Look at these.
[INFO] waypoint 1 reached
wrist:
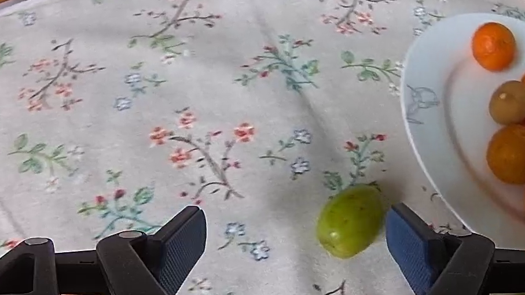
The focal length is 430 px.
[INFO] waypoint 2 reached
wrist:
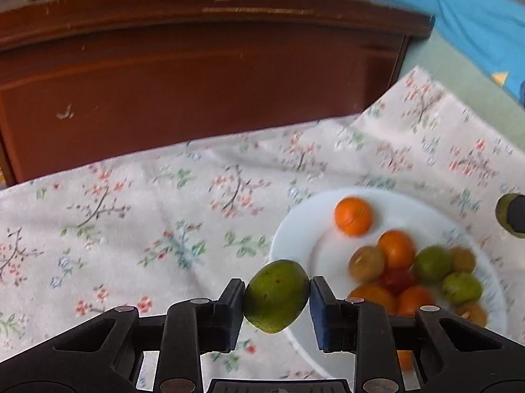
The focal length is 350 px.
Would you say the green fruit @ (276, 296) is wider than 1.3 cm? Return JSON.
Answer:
{"answer": true}
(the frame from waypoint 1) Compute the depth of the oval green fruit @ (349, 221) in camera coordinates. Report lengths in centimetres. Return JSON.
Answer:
{"answer_cm": 18.3}
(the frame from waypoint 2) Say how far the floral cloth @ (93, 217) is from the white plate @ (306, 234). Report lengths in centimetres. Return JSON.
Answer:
{"answer_cm": 17.5}
